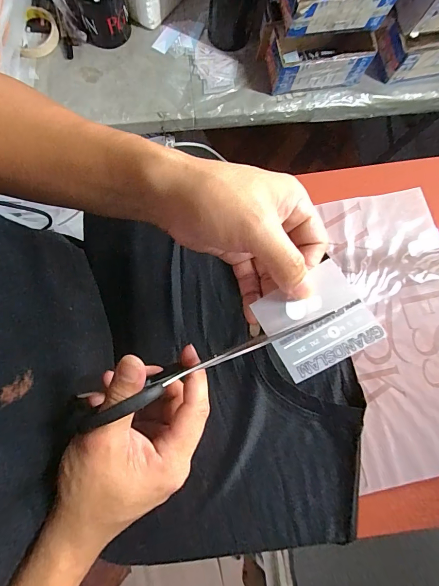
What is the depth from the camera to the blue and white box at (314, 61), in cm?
58.1
